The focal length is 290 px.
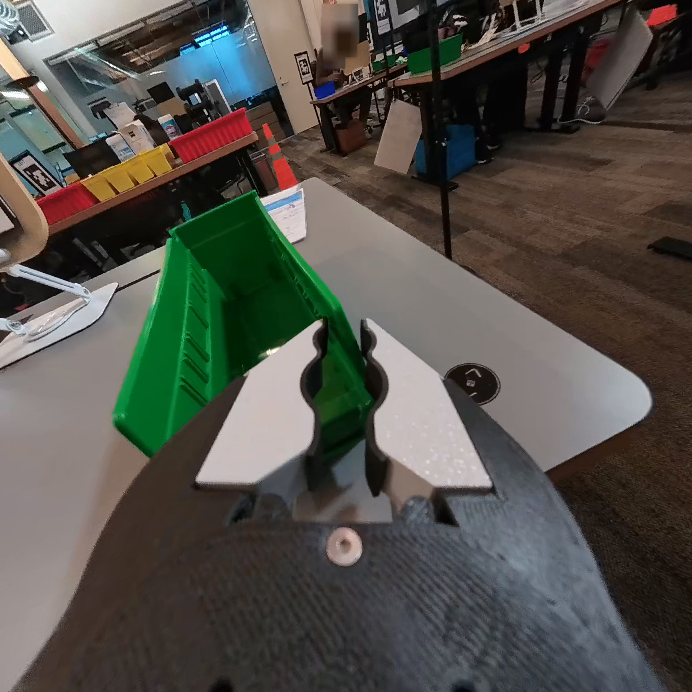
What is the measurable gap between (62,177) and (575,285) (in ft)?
11.587

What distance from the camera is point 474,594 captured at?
1.76 inches

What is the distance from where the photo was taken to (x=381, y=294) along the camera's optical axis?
0.293m

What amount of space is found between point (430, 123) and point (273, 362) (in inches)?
101.14

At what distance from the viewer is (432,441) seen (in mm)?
73

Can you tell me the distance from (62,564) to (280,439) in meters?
0.243

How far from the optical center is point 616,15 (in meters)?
2.365

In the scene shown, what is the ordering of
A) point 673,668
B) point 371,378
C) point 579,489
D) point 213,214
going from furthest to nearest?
point 579,489, point 673,668, point 213,214, point 371,378

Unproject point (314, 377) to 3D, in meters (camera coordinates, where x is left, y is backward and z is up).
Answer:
(0.011, -0.103, -0.011)

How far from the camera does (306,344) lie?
110 mm

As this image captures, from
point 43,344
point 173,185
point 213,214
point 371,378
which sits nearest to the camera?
point 371,378

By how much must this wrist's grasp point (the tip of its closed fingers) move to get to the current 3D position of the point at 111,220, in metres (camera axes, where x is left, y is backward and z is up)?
(1.360, -1.533, 0.715)

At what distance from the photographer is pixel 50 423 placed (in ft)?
1.034

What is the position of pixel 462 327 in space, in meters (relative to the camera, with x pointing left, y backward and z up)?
(-0.092, -0.231, 0.015)

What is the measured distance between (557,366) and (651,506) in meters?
0.812

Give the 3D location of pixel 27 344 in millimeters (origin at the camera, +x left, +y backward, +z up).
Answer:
(544, -496, 3)

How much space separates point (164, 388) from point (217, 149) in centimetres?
182.0

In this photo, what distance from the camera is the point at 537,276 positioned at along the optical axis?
1258 millimetres

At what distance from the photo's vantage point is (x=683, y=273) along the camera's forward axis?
104.8 cm

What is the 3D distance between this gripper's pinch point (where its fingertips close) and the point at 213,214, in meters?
0.255

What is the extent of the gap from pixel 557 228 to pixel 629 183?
1.669 feet

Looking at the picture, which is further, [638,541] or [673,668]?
[638,541]

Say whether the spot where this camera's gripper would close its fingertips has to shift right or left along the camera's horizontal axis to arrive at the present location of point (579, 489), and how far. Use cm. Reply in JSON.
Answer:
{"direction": "right", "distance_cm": 57.7}

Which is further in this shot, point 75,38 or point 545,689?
point 75,38

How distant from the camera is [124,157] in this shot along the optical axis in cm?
164.8

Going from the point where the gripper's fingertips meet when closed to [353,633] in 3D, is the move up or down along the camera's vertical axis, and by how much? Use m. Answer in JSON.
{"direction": "down", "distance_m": 0.055}
